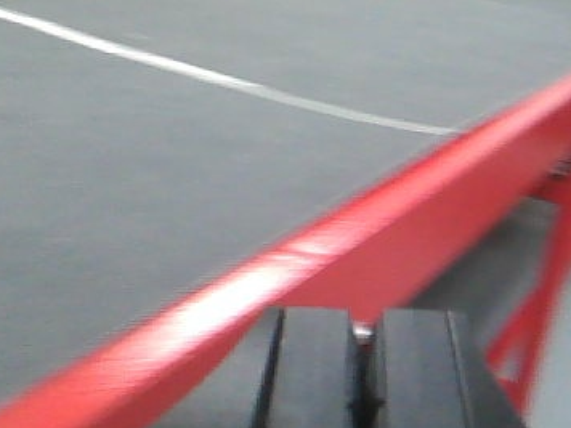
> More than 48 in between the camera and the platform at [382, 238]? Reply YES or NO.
NO.
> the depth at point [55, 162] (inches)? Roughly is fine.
23
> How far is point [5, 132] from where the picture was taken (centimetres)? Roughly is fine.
62
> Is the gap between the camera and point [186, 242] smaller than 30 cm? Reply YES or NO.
NO.
